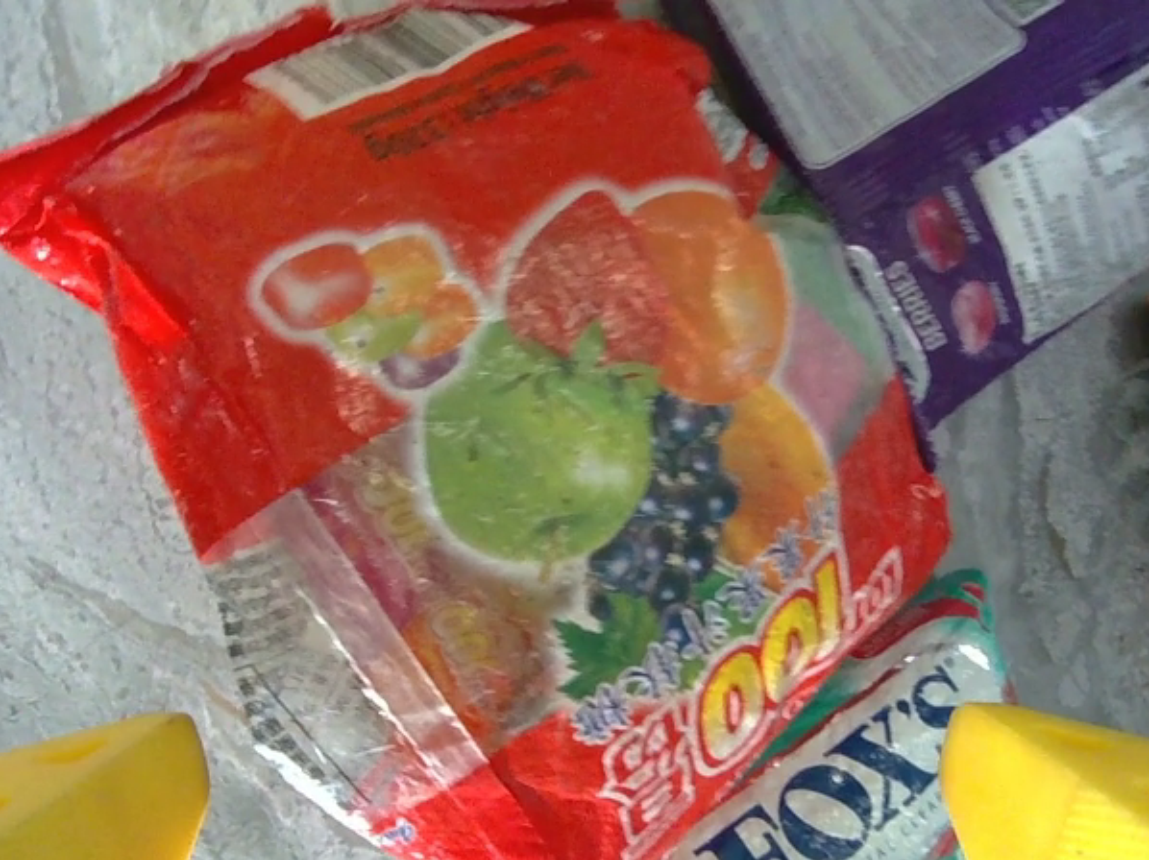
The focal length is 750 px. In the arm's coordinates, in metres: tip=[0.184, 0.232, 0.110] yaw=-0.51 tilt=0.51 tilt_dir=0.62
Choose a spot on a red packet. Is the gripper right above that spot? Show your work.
Red packet: at (529, 442)
Where the gripper would land: (545, 701)
Offset right in the picture ≈ -0.003 m
Offset up in the picture ≈ 0.038 m
Picture right, in the arm's axes = (cos(yaw), sin(yaw)) = (cos(-0.51), sin(-0.51)) = (0.873, -0.488)
Picture up, in the arm's axes = (-sin(yaw), cos(yaw)) = (0.488, 0.873)
Move = offset right * picture right + offset up * picture up = -0.003 * (0.873, -0.488) + 0.038 * (0.488, 0.873) = (0.016, 0.035) m
Goal = tip + move = (0.184, 0.232) + (0.016, 0.035) = (0.200, 0.267) m
Length of the move = sqrt(0.016^2 + 0.035^2) = 0.038 m
Lined up (within 0.02 m)? 0.038 >= 0.02, so no
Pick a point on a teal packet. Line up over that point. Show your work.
Teal packet: at (854, 788)
Where the gripper would land: (545, 701)
Offset right in the picture ≈ 0.079 m
Offset up in the picture ≈ -0.038 m
Picture right, in the arm's axes = (cos(yaw), sin(yaw)) = (cos(-0.51), sin(-0.51)) = (0.873, -0.488)
Picture up, in the arm's axes = (-sin(yaw), cos(yaw)) = (0.488, 0.873)
Move = offset right * picture right + offset up * picture up = 0.079 * (0.873, -0.488) + (-0.038) * (0.488, 0.873) = (0.050, -0.072) m
Goal = tip + move = (0.184, 0.232) + (0.050, -0.072) = (0.234, 0.160) m
Length of the move = sqrt(0.050^2 + (-0.072)^2) = 0.088 m
Already lined up (within 0.02 m)? 0.088 >= 0.02, so no
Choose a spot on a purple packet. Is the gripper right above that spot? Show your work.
Purple packet: at (950, 173)
Where the gripper would land: (545, 701)
Offset right in the picture ≈ 0.111 m
Offset up in the picture ≈ 0.105 m
Picture right, in the arm's axes = (cos(yaw), sin(yaw)) = (cos(-0.51), sin(-0.51)) = (0.873, -0.488)
Picture up, in the arm's axes = (-sin(yaw), cos(yaw)) = (0.488, 0.873)
Move = offset right * picture right + offset up * picture up = 0.111 * (0.873, -0.488) + 0.105 * (0.488, 0.873) = (0.148, 0.037) m
Goal = tip + move = (0.184, 0.232) + (0.148, 0.037) = (0.332, 0.269) m
Length of the move = sqrt(0.148^2 + 0.037^2) = 0.153 m
Lined up (within 0.02 m)? 0.153 >= 0.02, so no
